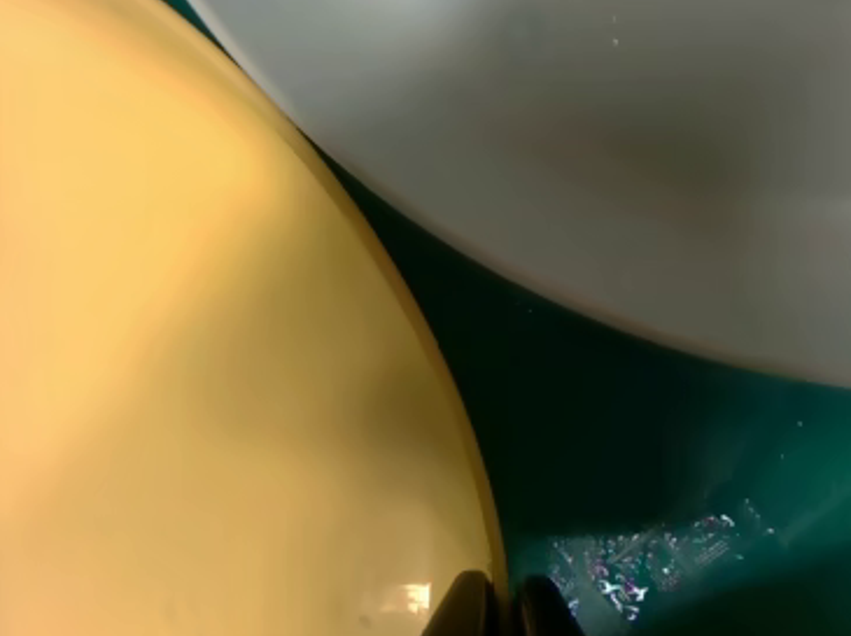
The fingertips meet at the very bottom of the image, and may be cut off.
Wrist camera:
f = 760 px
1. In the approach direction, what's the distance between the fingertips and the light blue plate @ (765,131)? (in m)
0.017 m.
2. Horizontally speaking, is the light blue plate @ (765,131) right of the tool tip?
Yes.
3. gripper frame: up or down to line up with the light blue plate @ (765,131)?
Up.
